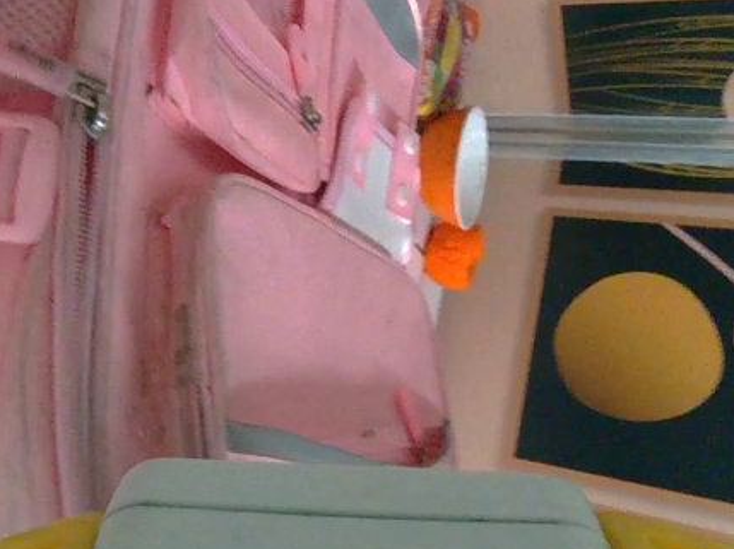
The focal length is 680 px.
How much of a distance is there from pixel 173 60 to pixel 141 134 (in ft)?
0.083

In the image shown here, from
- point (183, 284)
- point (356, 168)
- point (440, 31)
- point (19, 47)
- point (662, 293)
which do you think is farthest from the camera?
point (662, 293)

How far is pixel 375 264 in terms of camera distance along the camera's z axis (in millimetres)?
339

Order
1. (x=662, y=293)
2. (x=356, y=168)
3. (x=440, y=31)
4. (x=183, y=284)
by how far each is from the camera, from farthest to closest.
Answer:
(x=662, y=293) > (x=440, y=31) > (x=356, y=168) > (x=183, y=284)

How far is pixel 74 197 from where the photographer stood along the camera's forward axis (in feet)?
0.573

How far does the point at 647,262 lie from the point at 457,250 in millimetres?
265

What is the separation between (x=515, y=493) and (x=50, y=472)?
15.0cm

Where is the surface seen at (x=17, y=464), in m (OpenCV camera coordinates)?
(-0.098, 0.053, 0.181)

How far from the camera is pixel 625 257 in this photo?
2.771ft

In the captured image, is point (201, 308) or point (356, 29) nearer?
point (201, 308)

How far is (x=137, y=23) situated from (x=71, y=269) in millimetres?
71

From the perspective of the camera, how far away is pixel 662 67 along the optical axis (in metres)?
0.749

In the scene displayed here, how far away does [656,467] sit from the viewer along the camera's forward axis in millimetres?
768

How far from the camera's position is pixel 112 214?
18.2cm

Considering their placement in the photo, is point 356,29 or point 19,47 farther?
point 356,29

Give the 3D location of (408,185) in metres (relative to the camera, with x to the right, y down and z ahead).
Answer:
(0.024, -0.052, 0.406)

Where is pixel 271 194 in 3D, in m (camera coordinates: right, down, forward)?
(-0.035, -0.029, 0.245)

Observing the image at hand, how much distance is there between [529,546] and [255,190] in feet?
0.581

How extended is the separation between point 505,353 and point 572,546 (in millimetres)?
788

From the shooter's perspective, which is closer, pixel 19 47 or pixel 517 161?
pixel 19 47

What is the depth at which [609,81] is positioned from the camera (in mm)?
790

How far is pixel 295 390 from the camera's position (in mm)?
262

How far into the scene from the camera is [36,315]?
0.178 meters
